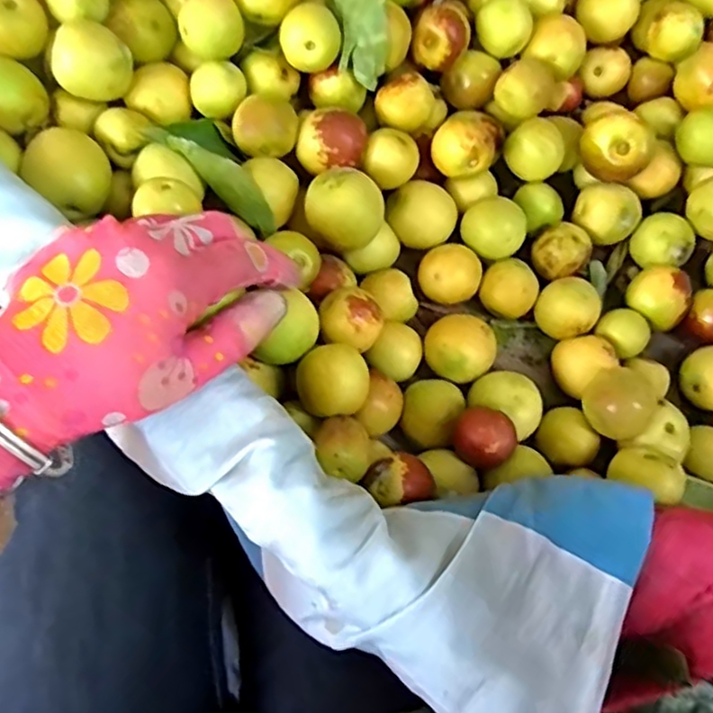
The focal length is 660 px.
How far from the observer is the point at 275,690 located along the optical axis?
0.405 meters

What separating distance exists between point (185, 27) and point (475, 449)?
262mm

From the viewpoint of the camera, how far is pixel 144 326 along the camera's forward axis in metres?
0.243

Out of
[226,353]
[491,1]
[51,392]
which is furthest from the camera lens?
[491,1]

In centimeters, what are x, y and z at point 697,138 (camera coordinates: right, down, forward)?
(19.7, -12.6, 37.9)

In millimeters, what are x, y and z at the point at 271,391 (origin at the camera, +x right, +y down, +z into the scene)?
(-44, 18, 341)

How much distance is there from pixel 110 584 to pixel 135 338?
194mm

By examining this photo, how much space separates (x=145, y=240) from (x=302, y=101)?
173 millimetres

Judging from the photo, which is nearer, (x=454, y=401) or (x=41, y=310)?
(x=41, y=310)

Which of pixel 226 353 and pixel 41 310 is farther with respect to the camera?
pixel 226 353

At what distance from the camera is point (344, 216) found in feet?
1.099

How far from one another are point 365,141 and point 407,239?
0.196ft

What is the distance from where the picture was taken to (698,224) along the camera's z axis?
38.2 centimetres

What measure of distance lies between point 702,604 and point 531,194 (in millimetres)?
233

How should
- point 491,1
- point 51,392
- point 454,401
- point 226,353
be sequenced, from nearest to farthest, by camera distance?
point 51,392, point 226,353, point 454,401, point 491,1

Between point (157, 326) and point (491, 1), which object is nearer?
point (157, 326)

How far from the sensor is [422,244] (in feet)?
1.249

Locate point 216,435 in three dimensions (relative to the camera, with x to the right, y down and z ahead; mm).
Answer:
(-58, 33, 273)

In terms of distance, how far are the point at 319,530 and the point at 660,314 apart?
0.244 metres

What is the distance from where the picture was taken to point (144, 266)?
24.7cm

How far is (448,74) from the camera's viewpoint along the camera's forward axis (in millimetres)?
390

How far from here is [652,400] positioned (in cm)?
33.6

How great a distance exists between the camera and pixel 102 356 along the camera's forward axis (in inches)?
9.38
